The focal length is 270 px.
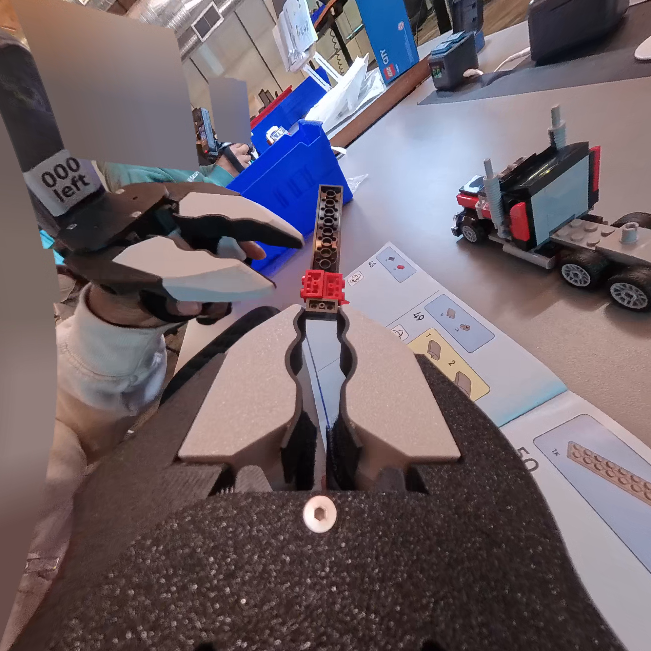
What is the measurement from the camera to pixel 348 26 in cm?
467.7

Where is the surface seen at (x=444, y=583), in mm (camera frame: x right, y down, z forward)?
(18, 40, 42)

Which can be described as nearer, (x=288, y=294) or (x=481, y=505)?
(x=481, y=505)

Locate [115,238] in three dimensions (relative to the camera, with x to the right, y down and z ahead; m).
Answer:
(-0.123, -0.051, 0.160)

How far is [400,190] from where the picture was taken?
34.1cm

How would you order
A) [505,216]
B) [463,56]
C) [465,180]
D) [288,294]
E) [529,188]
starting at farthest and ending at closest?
[463,56], [288,294], [465,180], [505,216], [529,188]

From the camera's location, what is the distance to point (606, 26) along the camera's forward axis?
0.28m

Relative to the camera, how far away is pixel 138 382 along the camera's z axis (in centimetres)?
25.8

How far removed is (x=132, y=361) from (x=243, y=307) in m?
0.18

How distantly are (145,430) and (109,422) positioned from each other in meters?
0.26

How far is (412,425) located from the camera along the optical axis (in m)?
0.07

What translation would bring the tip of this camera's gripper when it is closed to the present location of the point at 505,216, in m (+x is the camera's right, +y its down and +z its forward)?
(0.107, -0.055, 0.014)

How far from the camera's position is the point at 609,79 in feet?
0.79

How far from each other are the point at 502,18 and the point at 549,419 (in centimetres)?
474.4

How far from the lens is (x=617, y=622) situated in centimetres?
8.3

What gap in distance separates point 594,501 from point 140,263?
22.6 centimetres

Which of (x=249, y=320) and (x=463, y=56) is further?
(x=463, y=56)

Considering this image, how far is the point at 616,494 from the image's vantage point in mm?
98

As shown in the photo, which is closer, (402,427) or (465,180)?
(402,427)

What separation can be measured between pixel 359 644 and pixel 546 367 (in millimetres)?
146

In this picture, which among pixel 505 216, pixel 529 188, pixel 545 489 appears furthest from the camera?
pixel 505 216

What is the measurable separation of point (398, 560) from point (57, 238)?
229mm

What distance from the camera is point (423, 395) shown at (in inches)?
3.15

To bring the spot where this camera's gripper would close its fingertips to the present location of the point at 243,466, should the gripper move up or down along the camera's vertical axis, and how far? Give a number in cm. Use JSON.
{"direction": "down", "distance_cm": 4.1}

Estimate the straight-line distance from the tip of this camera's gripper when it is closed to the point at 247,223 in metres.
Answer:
0.07

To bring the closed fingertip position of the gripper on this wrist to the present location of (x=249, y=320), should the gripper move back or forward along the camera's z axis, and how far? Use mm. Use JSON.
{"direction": "forward", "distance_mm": 167}

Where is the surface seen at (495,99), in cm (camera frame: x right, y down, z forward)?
(21.3, -28.3, 34.2)
